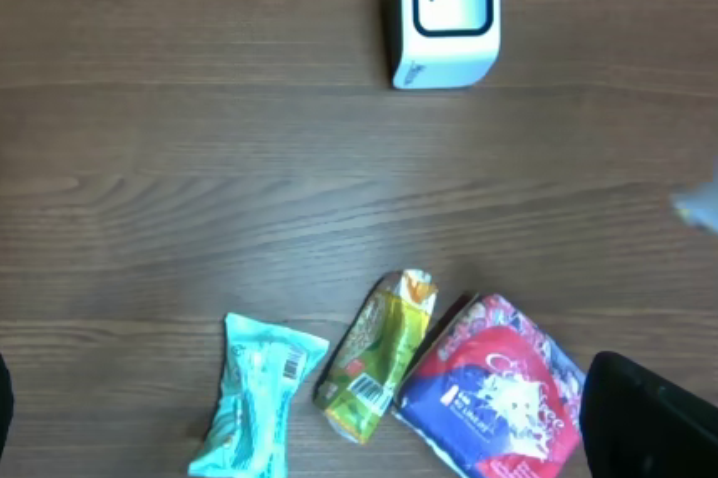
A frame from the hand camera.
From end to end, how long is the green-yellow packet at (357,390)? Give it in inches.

approx. 5.3in

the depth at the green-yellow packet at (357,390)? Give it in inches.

approx. 15.9in

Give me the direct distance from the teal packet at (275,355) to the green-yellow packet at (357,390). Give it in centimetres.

approx. 7.0cm

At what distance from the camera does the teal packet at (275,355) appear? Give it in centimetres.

approx. 43.1cm

